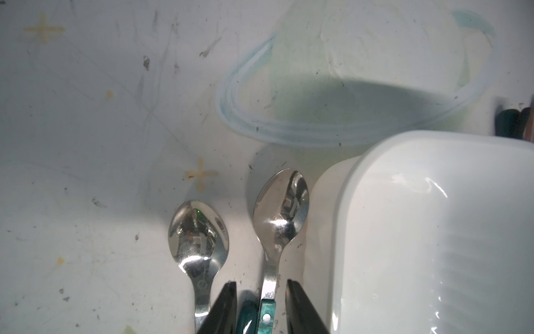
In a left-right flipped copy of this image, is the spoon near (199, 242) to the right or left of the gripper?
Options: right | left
right
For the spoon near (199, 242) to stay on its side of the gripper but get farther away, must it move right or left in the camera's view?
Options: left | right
left
